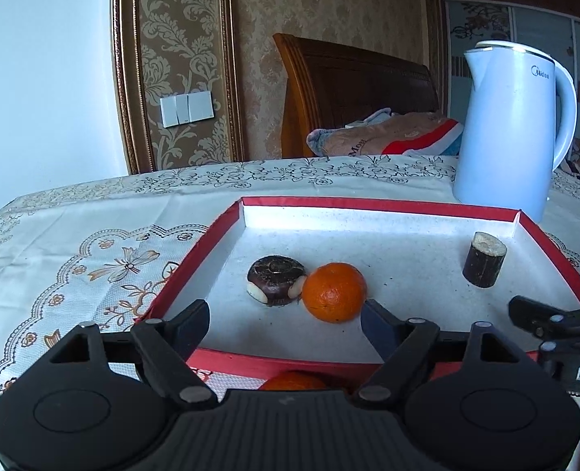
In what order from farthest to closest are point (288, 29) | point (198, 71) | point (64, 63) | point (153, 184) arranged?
point (288, 29) → point (198, 71) → point (64, 63) → point (153, 184)

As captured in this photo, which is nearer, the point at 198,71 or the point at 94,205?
the point at 94,205

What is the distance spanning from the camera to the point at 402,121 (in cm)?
132.9

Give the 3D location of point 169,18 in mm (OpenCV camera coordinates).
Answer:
(-348, -627, 668)

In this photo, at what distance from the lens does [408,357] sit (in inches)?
2.95

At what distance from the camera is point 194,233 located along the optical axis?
32.7 centimetres

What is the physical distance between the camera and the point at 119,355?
8.5cm

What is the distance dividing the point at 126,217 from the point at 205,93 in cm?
64.0

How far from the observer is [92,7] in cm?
51.1

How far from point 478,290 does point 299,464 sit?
233 millimetres

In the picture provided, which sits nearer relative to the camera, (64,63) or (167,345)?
(167,345)

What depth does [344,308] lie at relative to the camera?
18.8 cm

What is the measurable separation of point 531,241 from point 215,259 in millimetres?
315

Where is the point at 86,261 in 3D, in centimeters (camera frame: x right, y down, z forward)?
(-22.2, 2.9, 28.0)

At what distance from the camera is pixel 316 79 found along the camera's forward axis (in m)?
1.110

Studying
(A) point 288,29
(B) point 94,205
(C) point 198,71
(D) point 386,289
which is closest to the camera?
(D) point 386,289

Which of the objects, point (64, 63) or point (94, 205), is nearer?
point (94, 205)

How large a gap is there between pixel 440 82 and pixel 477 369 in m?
3.253

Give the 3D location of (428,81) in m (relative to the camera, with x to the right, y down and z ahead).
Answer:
(1.154, -1.272, 2.115)

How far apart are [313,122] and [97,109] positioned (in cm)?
76.8

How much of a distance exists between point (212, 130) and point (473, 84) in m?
0.798

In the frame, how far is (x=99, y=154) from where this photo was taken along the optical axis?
27.99 inches

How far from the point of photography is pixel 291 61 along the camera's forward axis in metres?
1.020
